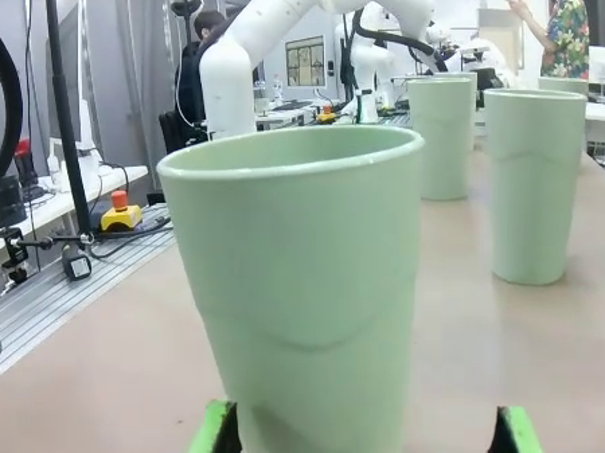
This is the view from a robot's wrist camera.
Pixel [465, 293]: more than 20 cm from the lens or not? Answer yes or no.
Yes
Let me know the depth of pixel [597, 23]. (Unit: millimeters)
Somewhere near 4609 mm.
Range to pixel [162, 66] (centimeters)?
Roughly 460.7 cm from the viewpoint.
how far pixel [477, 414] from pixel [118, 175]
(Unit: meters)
Looks like 1.196 m.
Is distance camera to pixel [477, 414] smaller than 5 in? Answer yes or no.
No
